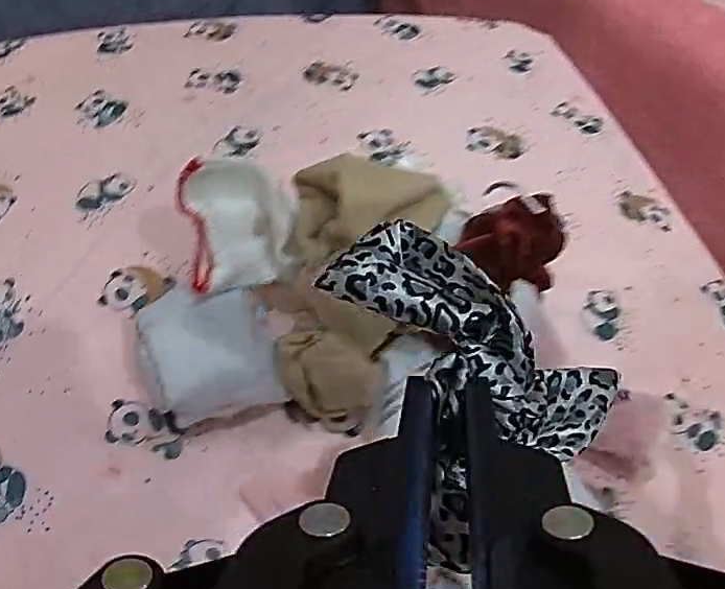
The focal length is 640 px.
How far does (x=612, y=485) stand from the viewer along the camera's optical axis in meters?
0.255

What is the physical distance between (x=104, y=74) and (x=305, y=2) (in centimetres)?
38.3

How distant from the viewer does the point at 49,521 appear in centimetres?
22.2

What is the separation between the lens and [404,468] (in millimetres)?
93

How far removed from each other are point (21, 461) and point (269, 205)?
150 millimetres

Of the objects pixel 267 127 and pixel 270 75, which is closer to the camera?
pixel 267 127

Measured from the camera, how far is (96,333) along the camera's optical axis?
272 mm

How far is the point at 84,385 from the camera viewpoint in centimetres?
25.7

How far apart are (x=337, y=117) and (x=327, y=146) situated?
0.028 meters

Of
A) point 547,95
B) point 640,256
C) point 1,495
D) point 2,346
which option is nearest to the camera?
point 1,495

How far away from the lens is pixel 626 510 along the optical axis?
0.811 ft

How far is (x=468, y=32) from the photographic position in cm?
46.0

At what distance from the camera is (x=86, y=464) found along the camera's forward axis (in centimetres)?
23.8

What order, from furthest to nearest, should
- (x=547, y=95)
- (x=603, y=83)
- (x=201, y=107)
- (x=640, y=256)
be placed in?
(x=603, y=83) > (x=547, y=95) > (x=201, y=107) > (x=640, y=256)

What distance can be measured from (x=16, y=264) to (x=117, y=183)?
0.235 ft

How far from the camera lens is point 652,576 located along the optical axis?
0.064 metres

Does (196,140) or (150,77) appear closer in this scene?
(196,140)

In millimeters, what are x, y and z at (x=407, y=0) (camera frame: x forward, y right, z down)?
(699, 47, -344)

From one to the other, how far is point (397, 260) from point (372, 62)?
317 millimetres

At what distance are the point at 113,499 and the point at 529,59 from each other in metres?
0.404

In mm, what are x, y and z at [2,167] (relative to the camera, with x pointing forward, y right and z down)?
(324, -210, -66)

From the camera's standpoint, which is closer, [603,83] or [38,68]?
[38,68]

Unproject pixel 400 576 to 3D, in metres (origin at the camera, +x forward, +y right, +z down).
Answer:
(0.075, 0.004, 0.035)
